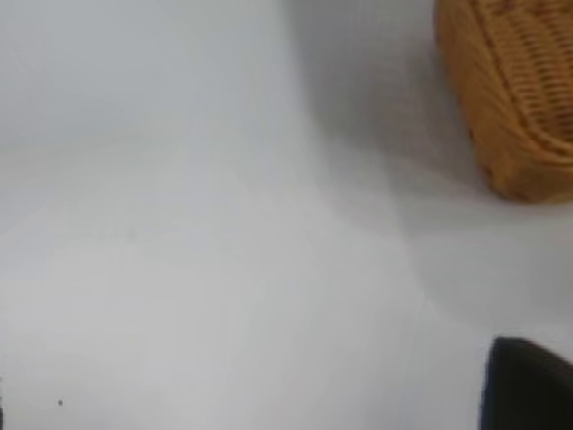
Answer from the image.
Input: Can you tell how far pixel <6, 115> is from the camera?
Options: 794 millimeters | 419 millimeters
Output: 419 millimeters
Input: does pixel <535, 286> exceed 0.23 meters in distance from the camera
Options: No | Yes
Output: Yes
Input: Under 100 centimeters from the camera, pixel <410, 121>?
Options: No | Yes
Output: Yes
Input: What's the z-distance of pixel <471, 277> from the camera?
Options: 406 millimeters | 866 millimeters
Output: 406 millimeters
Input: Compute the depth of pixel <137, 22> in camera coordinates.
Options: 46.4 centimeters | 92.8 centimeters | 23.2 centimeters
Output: 46.4 centimeters
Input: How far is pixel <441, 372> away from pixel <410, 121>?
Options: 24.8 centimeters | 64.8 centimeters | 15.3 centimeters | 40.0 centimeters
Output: 15.3 centimeters
